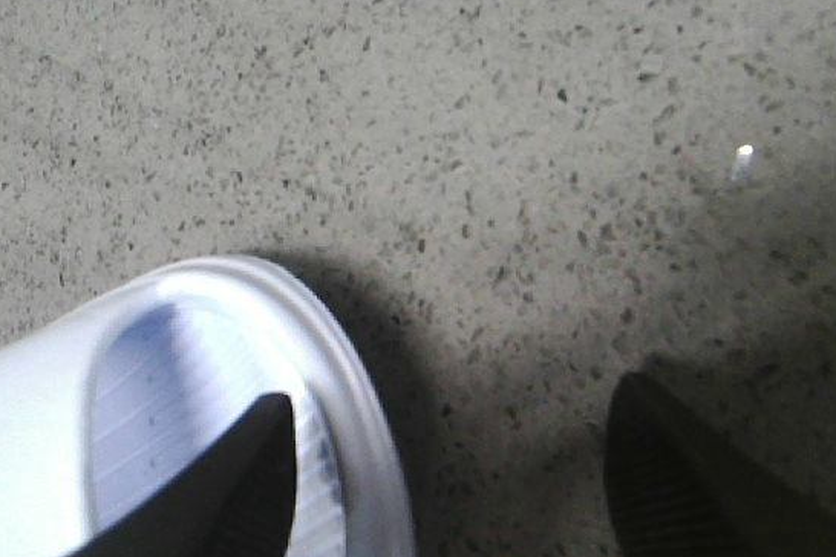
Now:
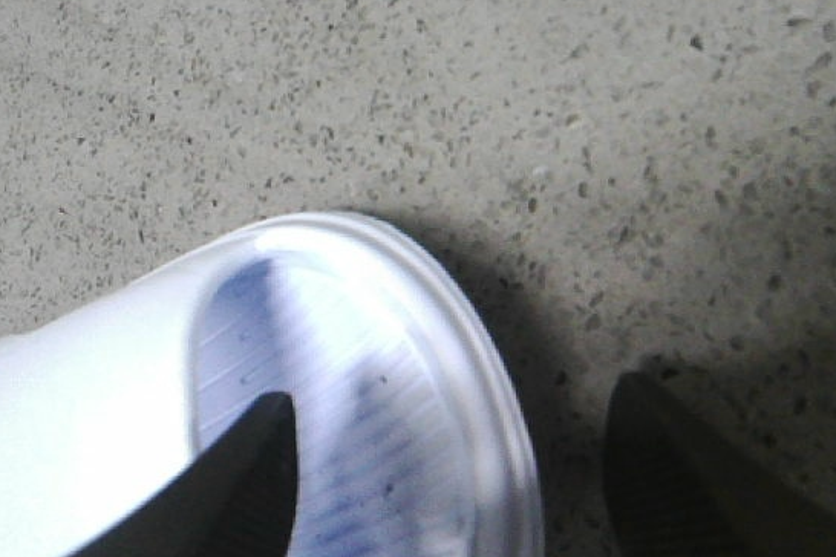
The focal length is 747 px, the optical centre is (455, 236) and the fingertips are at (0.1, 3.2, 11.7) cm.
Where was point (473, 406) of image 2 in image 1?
[350, 442]
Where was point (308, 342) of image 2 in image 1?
[210, 381]
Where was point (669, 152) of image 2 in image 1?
[539, 195]
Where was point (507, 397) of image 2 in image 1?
[380, 432]
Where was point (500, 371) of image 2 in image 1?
[374, 408]
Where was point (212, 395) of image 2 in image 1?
[122, 436]
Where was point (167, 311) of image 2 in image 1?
[69, 358]
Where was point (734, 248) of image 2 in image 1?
[593, 285]
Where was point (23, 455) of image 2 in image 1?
out of view
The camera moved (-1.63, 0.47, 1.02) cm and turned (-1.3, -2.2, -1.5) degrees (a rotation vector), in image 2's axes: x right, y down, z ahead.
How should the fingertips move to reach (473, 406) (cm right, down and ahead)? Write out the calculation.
Match in image 1: (350, 442)
Lens distortion: small
Without the rotation = (350, 442) rotated by (1.3, 2.2, 1.5) degrees = (375, 421)
Disparity in x = 375 - 473 = -98 px
Pixels from centre = 375 - 455 = -80 px
Depth = (focal length * move right - pixels from centre * move ahead) / disparity = (747 * (-1.63) - (-80) * 1.02) / (-98) = (-1217.61 - (-81.6)) / (-98) = -1136.01 / (-98) = 11.6 cm
Right of the camera = (x - centre x) * depth / focal length = (473 - 455) * 11.6 / 747 = 0.3 cm
Down from the camera = (y - centre y) * depth / focal length = (406 - 236) * 11.6 / 747 = 2.6 cm
Offset = (right, down, depth) - fingertips = (0.3, 2.6, 11.6) - (0.1, 3.2, 11.7) = (0.2, -0.6, -0.1) cm
Between the fingers? yes
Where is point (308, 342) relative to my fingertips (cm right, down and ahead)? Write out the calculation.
Match in image 1: (210, 381)
Lens distortion: small
Without the rotation = (210, 381) rotated by (1.3, 2.2, 1.5) degrees = (239, 356)
Disparity in x = 239 - 308 = -69 px
Pixels from centre = 239 - 455 = -216 px
Depth = (focal length * move right - pixels from centre * move ahead) / disparity = (747 * (-1.63) - (-216) * 1.02) / (-69) = (-1217.61 - (-220.32)) / (-69) = -997.29 / (-69) = 14.5 cm
Right of the camera = (x - centre x) * depth / focal length = (308 - 455) * 14.5 / 747 = -2.9 cm
Down from the camera = (y - centre y) * depth / focal length = (342 - 236) * 14.5 / 747 = 2.1 cm
Offset = (right, down, depth) - fingertips = (-2.9, 2.1, 14.5) - (0.1, 3.2, 11.7) = (-3.0, -1.1, 2.8) cm
Between the fingers? no
